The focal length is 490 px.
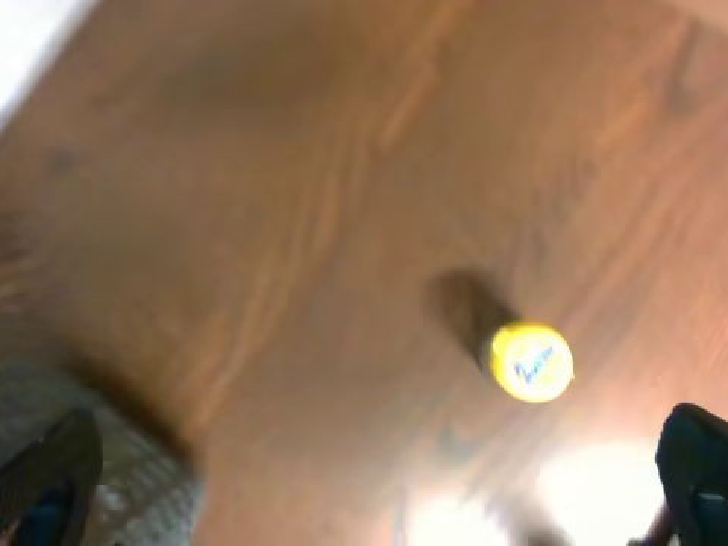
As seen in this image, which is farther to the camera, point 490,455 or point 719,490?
point 490,455

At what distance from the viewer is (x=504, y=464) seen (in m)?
0.435

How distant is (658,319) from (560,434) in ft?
0.453

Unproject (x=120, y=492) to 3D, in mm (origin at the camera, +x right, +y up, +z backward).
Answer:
(-157, -142, -325)

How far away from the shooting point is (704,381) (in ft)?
1.386

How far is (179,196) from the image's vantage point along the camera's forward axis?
1.620ft

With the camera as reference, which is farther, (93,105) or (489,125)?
(93,105)

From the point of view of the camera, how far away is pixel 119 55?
0.516m

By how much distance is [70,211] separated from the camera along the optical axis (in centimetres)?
50.6

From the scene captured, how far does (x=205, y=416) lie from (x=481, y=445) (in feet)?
0.844

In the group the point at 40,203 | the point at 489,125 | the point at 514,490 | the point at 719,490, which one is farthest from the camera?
the point at 40,203

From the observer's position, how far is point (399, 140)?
1.555 feet

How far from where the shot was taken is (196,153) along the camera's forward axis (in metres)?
0.496

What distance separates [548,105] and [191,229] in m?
0.365

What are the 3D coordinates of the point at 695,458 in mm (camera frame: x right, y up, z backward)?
(58, -32, -82)

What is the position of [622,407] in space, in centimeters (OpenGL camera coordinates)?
(23.2, -12.1, -42.8)

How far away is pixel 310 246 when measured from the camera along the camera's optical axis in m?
0.474

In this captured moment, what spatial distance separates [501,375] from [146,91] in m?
0.440

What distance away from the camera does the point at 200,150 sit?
0.496 meters

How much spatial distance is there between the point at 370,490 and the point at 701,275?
360 mm

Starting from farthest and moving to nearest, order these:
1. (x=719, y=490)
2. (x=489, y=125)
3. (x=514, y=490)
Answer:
1. (x=489, y=125)
2. (x=514, y=490)
3. (x=719, y=490)

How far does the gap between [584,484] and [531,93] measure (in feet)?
1.197

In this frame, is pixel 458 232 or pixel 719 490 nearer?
pixel 719 490
